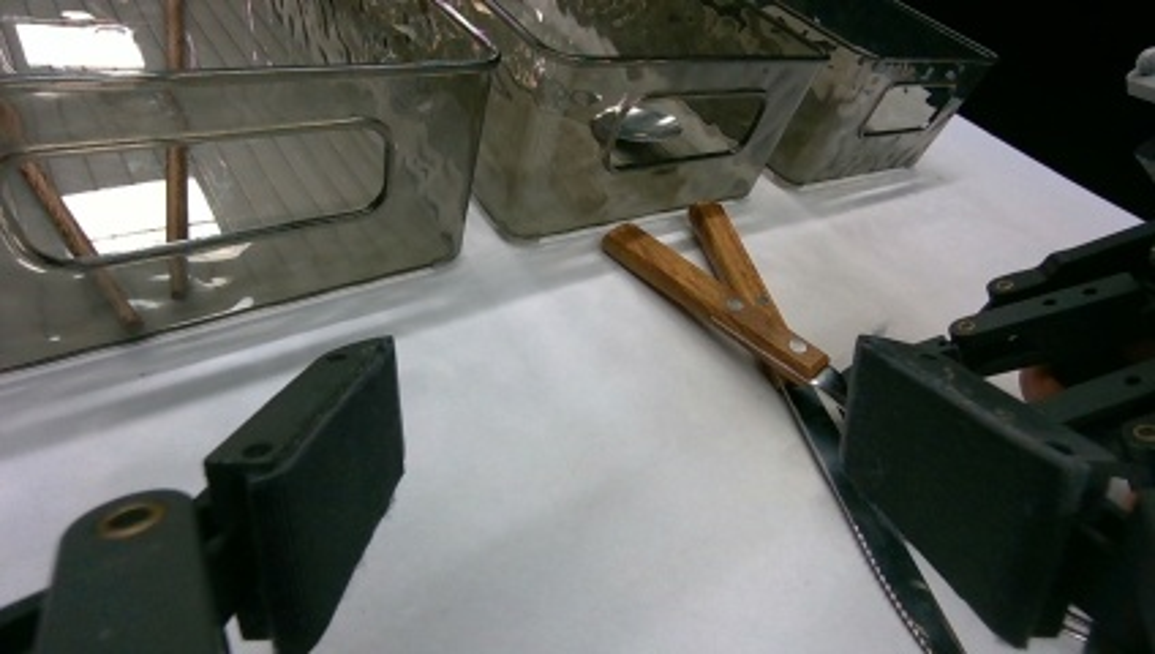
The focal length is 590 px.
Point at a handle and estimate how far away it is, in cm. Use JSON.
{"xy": [690, 290], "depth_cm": 22.5}
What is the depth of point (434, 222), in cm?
19.9
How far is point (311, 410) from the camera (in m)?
0.073
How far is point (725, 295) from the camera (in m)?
0.222
